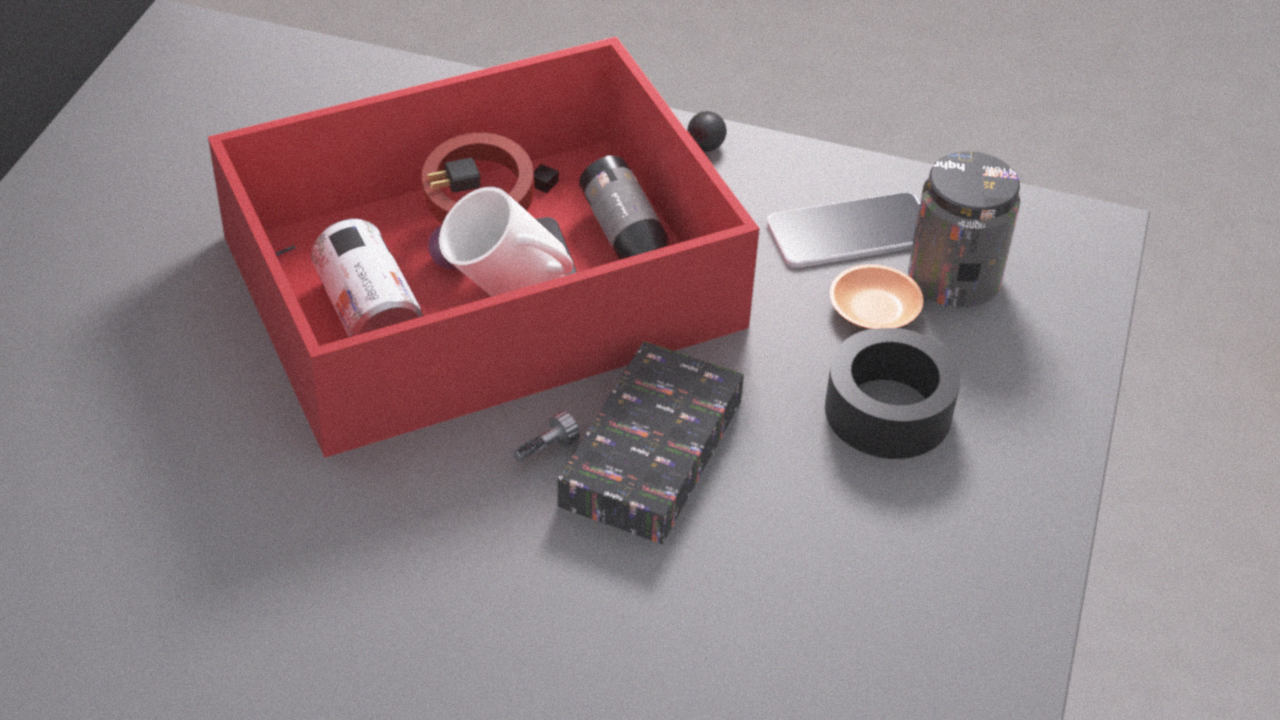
I'd like the distance from the camera to the bolt @ (x=557, y=432). Answer: 157 centimetres
How far do you reckon the block @ (x=545, y=178) is from the box @ (x=650, y=442)? Answer: 37 centimetres
Looking at this photo, would you say the box @ (x=650, y=442) is nearer to the camera than the block @ (x=545, y=178)? (Y/N) Answer: Y
Quick one: the spot at pixel (x=614, y=2) nearer the lens than the jar @ (x=964, y=229)? (Y/N) Answer: N
How far away does the spot at pixel (x=90, y=394) sit from the point where this was shot? Answer: 161 centimetres
